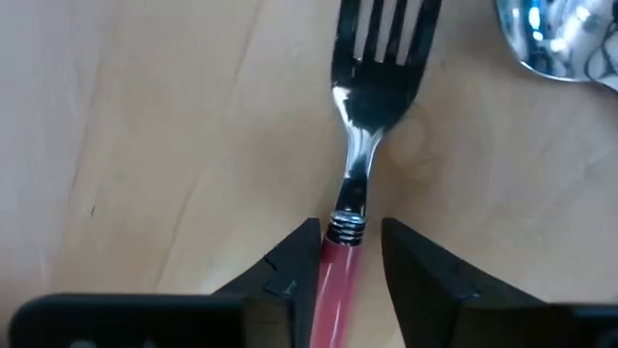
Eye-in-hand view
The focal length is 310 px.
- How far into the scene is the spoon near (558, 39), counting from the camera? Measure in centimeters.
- It's about 7.9 centimeters away.
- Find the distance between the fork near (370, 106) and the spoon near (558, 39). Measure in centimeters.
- approx 5.0 centimeters
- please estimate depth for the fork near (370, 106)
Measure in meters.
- About 0.091 meters from the camera.
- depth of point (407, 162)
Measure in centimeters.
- The depth is 9.4 centimeters.
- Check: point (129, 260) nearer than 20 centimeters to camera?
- Yes
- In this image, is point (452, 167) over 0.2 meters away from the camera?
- No
